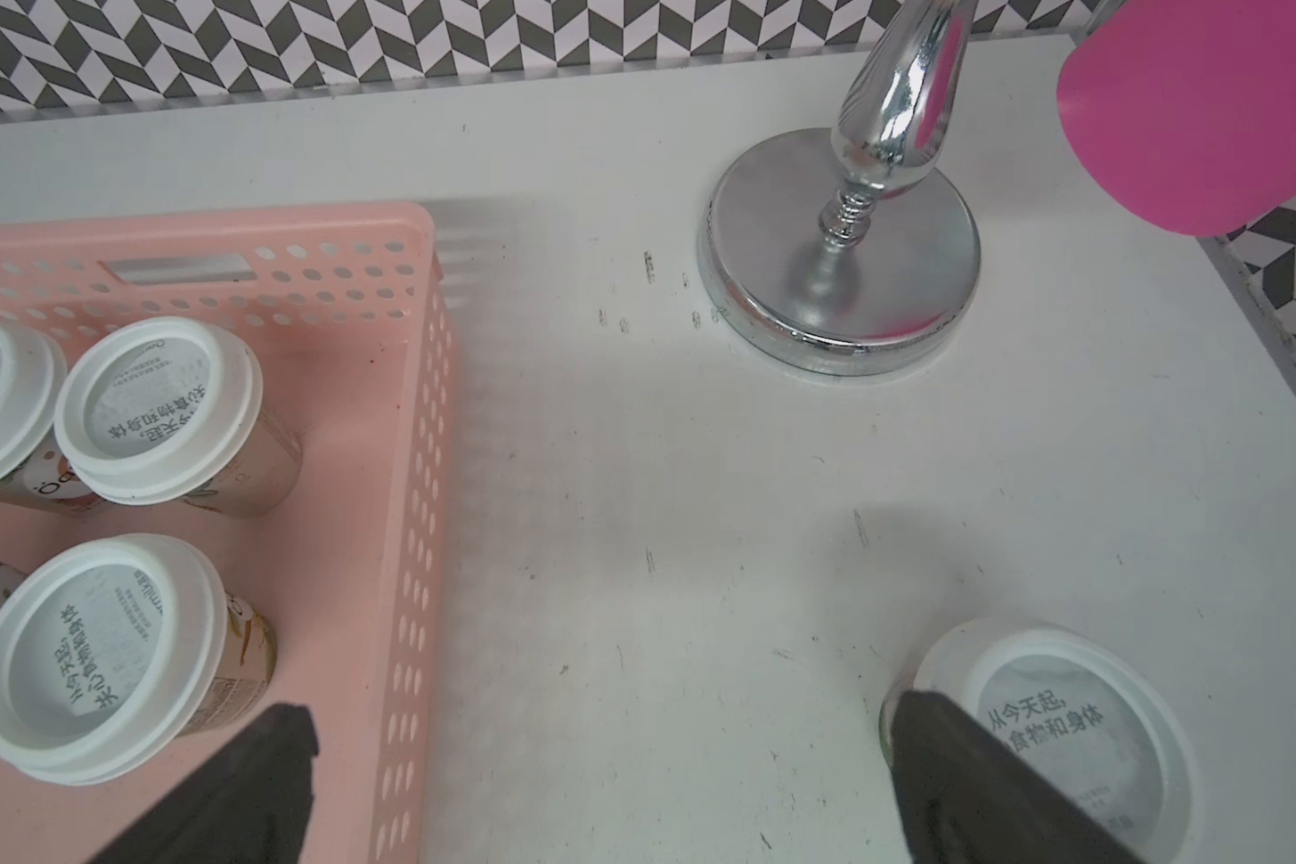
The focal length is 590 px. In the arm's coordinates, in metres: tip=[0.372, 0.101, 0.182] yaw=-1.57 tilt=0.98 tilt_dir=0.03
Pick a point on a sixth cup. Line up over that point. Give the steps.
Sixth cup: pixel (1082, 745)
Going straight down, the gripper lands at: (589, 732)
Error right in the picture ≈ 0.149 m
Error up in the picture ≈ -0.003 m
Picture right, in the arm's axes = (cos(yaw), sin(yaw)) = (cos(-1.57), sin(-1.57)) = (0.001, -1.000)
Picture up, in the arm's axes = (-sin(yaw), cos(yaw)) = (1.000, 0.001)
Move = error right × picture right + error up × picture up = 0.149 × (0.001, -1.000) + (-0.003) × (1.000, 0.001) = (-0.003, -0.149) m
New position = tip + move = (0.372, 0.101) + (-0.003, -0.149) = (0.369, -0.048) m
Distance to move = √((-0.003)² + (-0.149)²) = 0.149 m
Lined up already (within 0.02 m)? 0.149 ≥ 0.02, so no
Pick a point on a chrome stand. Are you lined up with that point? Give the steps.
Chrome stand: pixel (888, 95)
Going straight down, the gripper lands at: (589, 732)
Error right in the picture ≈ 0.133 m
Error up in the picture ≈ 0.223 m
Picture right, in the arm's axes = (cos(yaw), sin(yaw)) = (cos(-1.57), sin(-1.57)) = (0.001, -1.000)
Picture up, in the arm's axes = (-sin(yaw), cos(yaw)) = (1.000, 0.001)
Move = error right × picture right + error up × picture up = 0.133 × (0.001, -1.000) + 0.223 × (1.000, 0.001) = (0.223, -0.133) m
New position = tip + move = (0.372, 0.101) + (0.223, -0.133) = (0.595, -0.032) m
Distance to move = √(0.223² + (-0.133)²) = 0.260 m
Lined up (within 0.02 m)? 0.260 ≥ 0.02, so no
